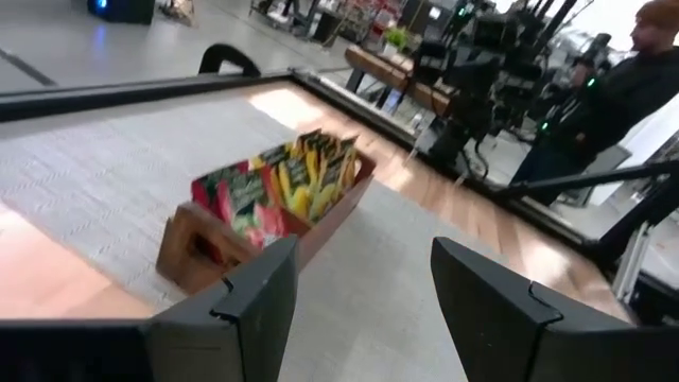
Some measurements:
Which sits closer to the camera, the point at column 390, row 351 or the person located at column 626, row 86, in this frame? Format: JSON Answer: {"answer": "point at column 390, row 351"}
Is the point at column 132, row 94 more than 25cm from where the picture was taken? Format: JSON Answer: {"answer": true}
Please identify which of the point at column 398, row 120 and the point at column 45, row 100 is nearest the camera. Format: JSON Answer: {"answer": "point at column 45, row 100"}
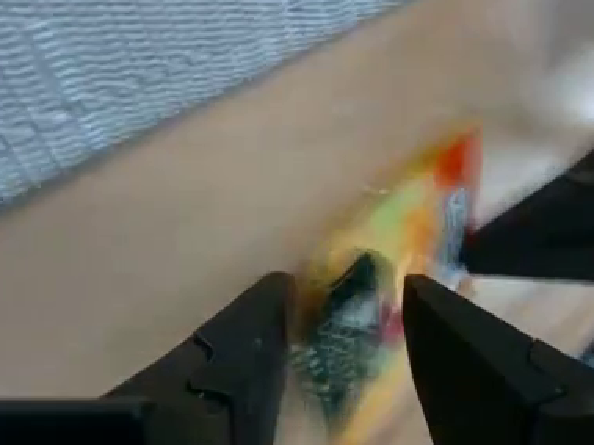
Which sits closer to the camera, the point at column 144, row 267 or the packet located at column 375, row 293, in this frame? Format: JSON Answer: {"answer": "point at column 144, row 267"}
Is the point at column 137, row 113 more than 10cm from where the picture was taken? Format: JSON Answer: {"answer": false}
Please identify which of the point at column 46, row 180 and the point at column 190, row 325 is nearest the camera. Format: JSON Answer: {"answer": "point at column 46, row 180"}
